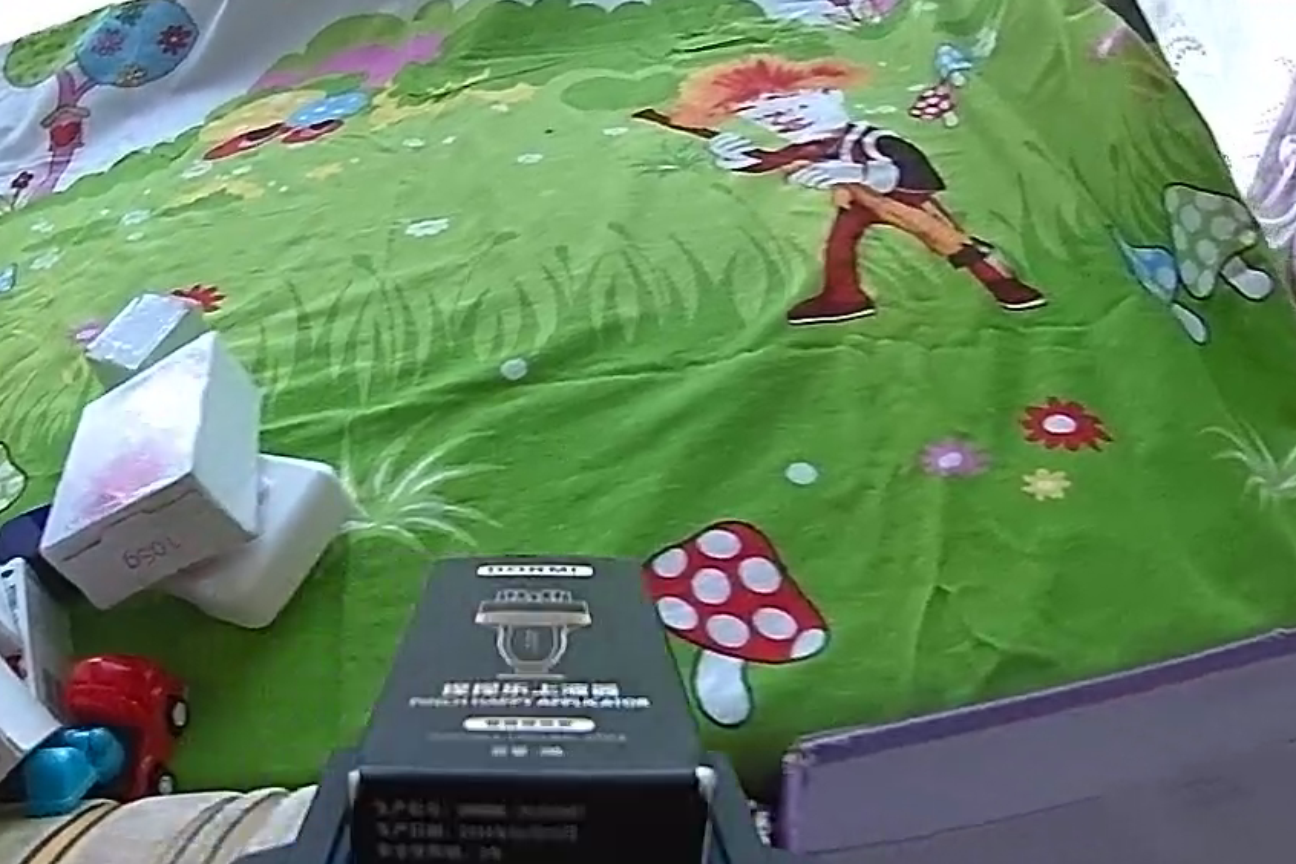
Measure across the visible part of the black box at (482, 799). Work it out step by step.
True size ≈ 3.7 cm
Endpoints: (354, 803), (701, 794)
Apparent size = √((701 - 354)² + (803 - 794)²) = 347 px
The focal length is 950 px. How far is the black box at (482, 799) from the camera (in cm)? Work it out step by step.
Depth = focal length × true size / apparent size = 950 × 3.7 / 347 = 10.1 cm
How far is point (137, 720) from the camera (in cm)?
27.5
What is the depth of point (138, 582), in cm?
29.5
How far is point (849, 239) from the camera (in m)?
0.391
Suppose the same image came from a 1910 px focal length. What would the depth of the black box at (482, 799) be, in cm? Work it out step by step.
Depth = focal length × true size / apparent size = 1910 × 3.7 / 347 = 20.4 cm
